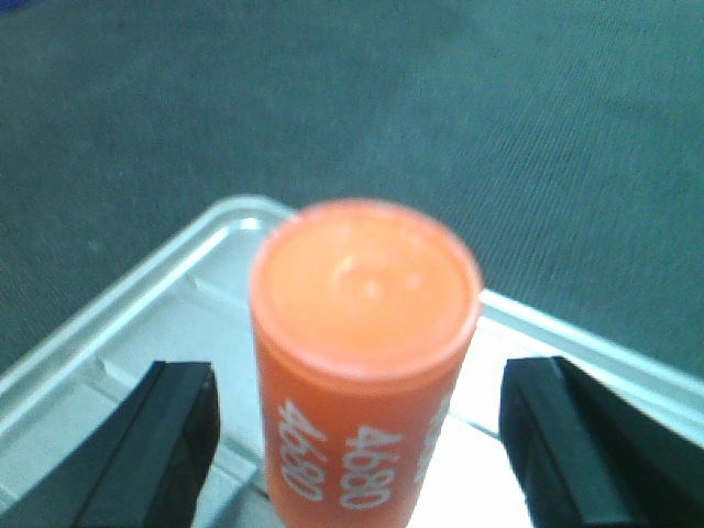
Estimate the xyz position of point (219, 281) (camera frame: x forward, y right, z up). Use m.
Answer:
(0.210, -0.051, -0.014)

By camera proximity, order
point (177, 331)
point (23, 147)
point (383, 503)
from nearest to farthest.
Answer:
point (383, 503), point (177, 331), point (23, 147)

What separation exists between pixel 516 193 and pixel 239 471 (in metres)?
0.180

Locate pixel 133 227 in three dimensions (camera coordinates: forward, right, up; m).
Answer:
(0.230, -0.091, 0.008)

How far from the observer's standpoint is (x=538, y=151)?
29.5cm

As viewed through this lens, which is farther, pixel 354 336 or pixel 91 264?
pixel 91 264

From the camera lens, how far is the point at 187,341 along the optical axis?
0.190 metres

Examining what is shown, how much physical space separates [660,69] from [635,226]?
190 mm

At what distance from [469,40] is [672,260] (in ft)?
0.754

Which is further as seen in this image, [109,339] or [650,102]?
[650,102]

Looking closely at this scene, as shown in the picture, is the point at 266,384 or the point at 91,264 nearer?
the point at 266,384

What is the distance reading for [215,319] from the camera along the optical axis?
0.647ft

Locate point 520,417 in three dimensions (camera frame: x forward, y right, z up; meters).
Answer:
(0.097, 0.030, -0.031)

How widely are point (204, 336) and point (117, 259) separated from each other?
0.054 meters

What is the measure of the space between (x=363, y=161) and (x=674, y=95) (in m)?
0.223

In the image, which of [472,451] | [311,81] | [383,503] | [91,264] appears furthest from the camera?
[311,81]

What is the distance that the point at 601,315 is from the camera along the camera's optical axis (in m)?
0.213

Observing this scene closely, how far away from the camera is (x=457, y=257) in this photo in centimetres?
11.2

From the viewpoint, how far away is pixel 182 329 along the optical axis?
19.3 centimetres

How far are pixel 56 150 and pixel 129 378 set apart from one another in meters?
0.143

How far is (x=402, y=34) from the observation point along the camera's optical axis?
397 mm

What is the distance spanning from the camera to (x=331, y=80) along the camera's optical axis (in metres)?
0.338

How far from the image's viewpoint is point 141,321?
0.637ft
